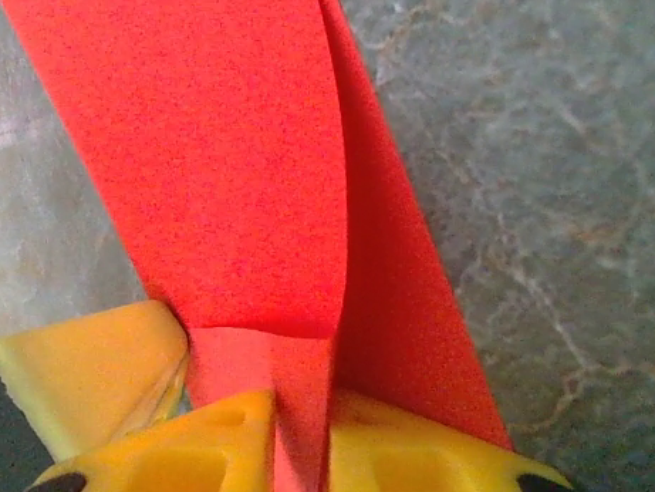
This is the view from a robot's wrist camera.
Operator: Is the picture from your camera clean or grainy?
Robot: It is somewhat grainy, with visible speckled noise.
Operator: Is it the point at [212, 194] or the point at [348, 431] that's closer to the camera?
Robot: The point at [348, 431].
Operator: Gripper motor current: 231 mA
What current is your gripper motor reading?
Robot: My gripper motor current reads 231 mA.
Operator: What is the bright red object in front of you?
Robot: It looks like a piece of folded paper.
Operator: camera to the point at [471, 218] distance pls
A rough figure will do.
Robot: 6 cm.
Operator: The point at [478, 450] closer than the sheet at [209, 127]?
Robot: Yes.
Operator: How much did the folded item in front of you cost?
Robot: Can't tell from a photo.
